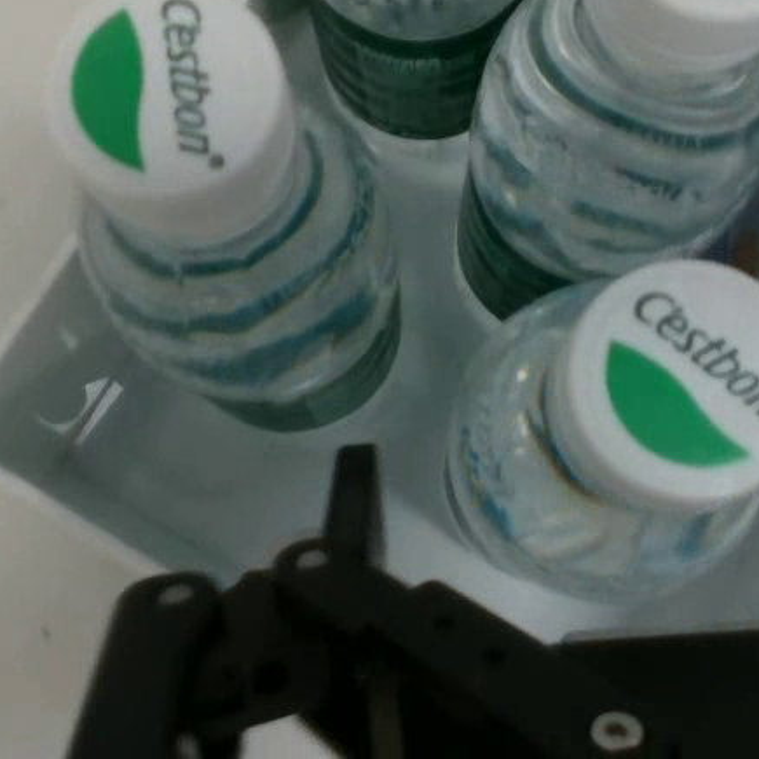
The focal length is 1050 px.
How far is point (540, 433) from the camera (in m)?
0.156
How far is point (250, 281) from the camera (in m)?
0.174
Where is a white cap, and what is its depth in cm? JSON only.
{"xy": [170, 95], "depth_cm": 13.8}
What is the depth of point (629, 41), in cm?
15.6
